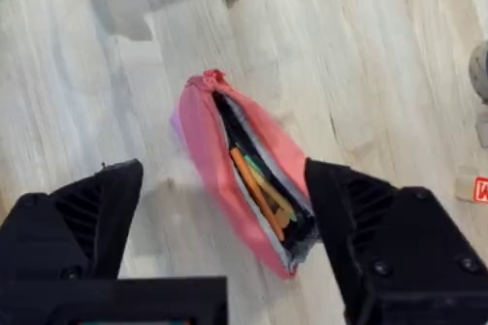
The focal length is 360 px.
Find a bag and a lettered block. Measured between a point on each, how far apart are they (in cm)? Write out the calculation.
Bag: at (203, 136), depth ~ 34.6 cm
Lettered block: at (486, 188), depth ~ 41.9 cm
Offset in the image plane ~ 33.7 cm
Depth offset = 41.9 - 34.6 = 7.3 cm
Distance = sqrt(offset in the image plane**2 + depth offset**2) = sqrt(33.7**2 + 7.3**2) = 34.5 cm
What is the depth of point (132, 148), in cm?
41.4
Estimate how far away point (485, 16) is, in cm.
46.3
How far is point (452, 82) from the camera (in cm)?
45.4
